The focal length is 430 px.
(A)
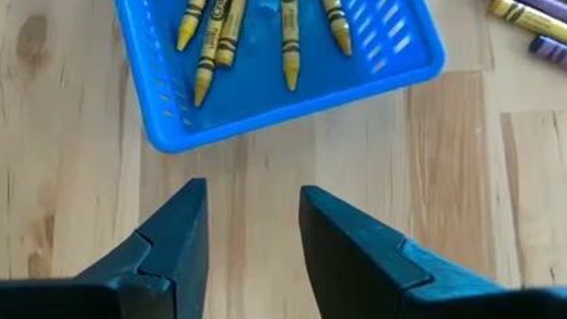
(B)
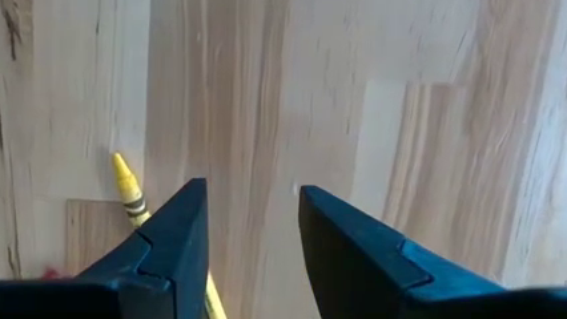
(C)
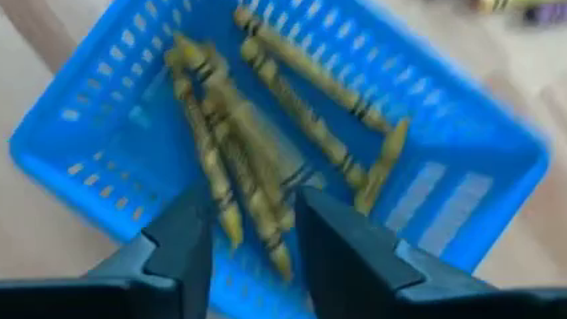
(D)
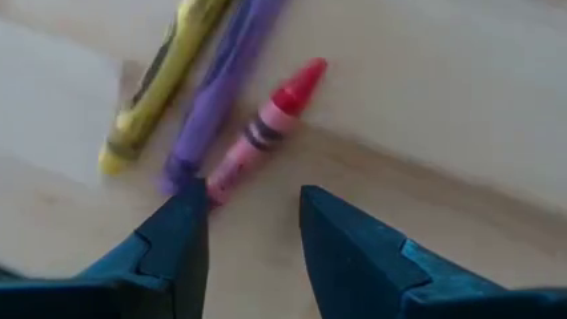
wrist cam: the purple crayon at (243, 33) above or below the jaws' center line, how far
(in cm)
Up by 4.1 cm
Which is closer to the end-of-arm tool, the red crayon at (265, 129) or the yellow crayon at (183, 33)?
The red crayon
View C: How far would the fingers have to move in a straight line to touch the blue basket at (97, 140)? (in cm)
10.1 cm
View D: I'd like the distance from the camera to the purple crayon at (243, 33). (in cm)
9.5 cm
